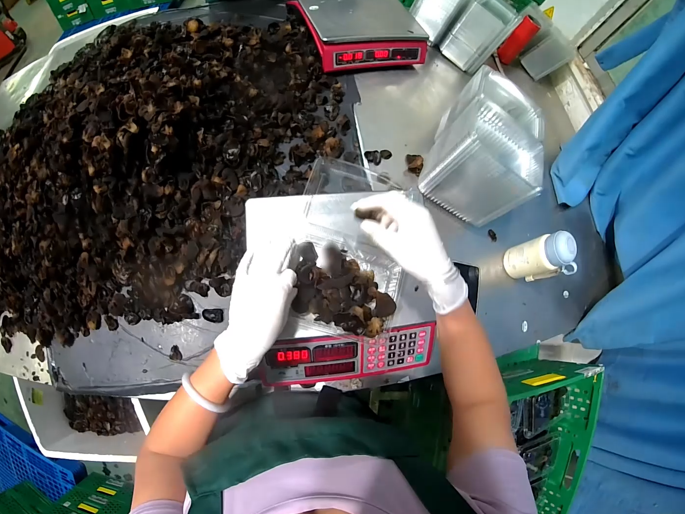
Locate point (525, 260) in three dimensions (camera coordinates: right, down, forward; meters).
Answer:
(0.388, 0.009, 0.558)

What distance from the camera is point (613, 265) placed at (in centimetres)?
76.7

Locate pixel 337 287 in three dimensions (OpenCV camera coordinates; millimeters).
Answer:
(-7, 41, 413)

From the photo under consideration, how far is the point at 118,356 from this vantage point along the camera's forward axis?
463mm

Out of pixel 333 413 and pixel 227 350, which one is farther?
pixel 333 413

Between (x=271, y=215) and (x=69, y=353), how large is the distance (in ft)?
1.839

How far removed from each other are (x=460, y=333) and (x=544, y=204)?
61.6 centimetres

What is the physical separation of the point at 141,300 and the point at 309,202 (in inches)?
14.35

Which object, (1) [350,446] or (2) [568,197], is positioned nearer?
(1) [350,446]

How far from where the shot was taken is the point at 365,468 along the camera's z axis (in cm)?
22.0

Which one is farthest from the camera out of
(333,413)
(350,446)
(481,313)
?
(481,313)

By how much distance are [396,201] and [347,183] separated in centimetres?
26.1

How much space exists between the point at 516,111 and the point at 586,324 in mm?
597

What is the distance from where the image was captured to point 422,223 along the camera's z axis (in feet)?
1.128

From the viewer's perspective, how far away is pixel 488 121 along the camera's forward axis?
48.7 centimetres

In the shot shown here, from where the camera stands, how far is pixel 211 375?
0.310 m

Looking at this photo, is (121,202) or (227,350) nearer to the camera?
(227,350)

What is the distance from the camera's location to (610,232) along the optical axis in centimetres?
76.4

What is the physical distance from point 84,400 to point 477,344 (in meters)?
1.287

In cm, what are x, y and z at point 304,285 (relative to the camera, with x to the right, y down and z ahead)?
(-5.2, 4.0, 41.6)

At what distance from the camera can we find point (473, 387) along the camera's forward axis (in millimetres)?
340

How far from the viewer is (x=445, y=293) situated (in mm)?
332

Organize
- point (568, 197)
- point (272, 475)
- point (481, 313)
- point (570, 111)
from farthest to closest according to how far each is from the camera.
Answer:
point (570, 111) → point (568, 197) → point (481, 313) → point (272, 475)
